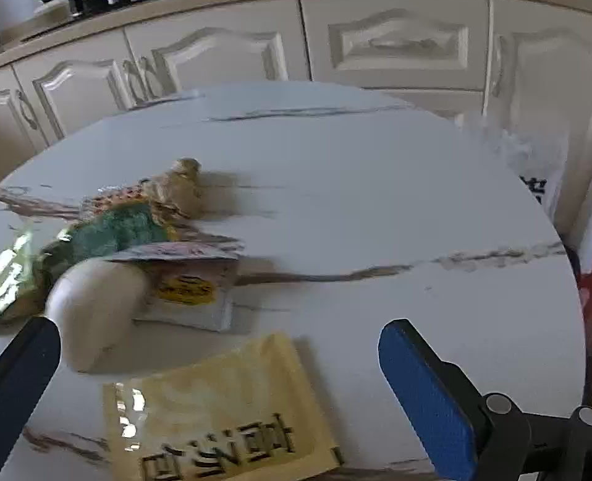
distance from camera to the yellow sachet seen at <221, 425> - 15.9 centimeters
distance from camera to the surface at <29, 238> - 24.0 centimeters
distance from camera to the surface at <16, 108> - 85.0 centimeters
distance from camera to the surface at <301, 377> - 17.6 centimeters
distance from camera to the surface at <323, 402> - 17.1 centimeters
